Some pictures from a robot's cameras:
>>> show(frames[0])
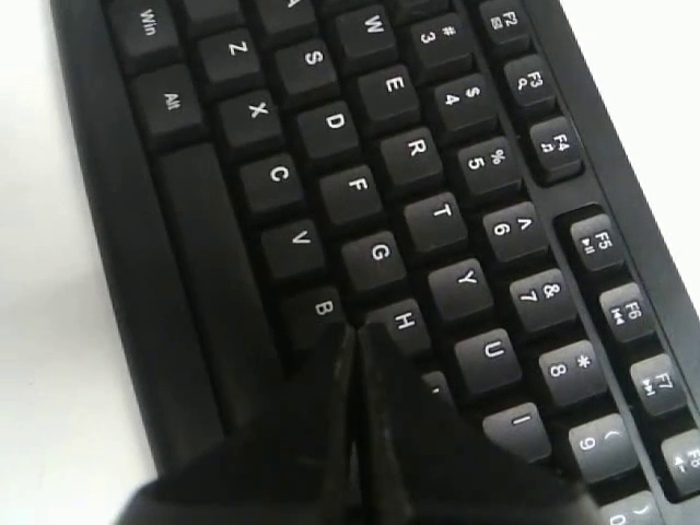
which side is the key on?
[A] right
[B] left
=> B
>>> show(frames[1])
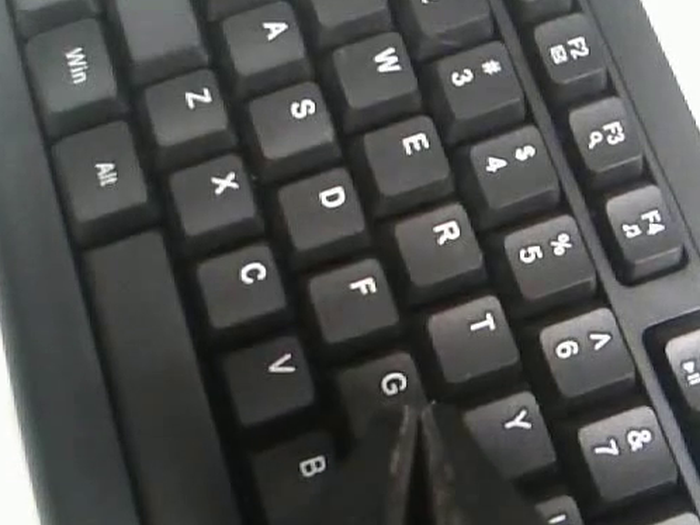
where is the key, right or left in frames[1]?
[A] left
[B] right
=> A
